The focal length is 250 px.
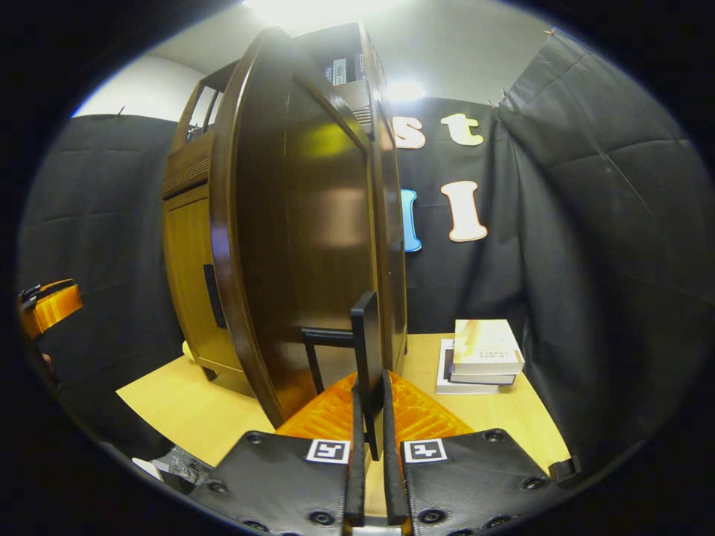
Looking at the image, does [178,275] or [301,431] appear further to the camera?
[178,275]

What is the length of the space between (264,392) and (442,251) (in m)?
1.00

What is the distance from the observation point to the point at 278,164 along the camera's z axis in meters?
0.12

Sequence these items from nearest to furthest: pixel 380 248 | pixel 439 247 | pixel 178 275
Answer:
pixel 380 248 → pixel 178 275 → pixel 439 247

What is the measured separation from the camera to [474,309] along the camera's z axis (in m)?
0.98

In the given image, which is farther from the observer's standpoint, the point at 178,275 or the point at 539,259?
the point at 539,259

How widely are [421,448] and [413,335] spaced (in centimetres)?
90.2

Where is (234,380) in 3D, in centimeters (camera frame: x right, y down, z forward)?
(-38.3, 38.4, 59.1)

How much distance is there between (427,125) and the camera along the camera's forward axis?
38.67 inches

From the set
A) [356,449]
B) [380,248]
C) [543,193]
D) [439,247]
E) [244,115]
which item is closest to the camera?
[356,449]

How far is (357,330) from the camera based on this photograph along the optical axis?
108mm

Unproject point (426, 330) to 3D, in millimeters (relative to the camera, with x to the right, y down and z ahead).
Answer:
(316, 330, 1038)

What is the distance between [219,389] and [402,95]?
1.70 metres

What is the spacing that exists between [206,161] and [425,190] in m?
0.88

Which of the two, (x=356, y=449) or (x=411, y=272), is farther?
(x=411, y=272)

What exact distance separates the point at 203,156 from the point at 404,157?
0.88 metres

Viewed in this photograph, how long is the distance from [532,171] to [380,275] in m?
0.90

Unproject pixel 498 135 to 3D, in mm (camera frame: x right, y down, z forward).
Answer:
(711, -790, 896)

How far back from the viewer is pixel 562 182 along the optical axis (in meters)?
0.55

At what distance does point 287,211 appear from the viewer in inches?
5.11

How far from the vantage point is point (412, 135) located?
98.0cm

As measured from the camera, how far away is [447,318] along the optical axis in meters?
1.01

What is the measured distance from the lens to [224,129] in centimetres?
8.1
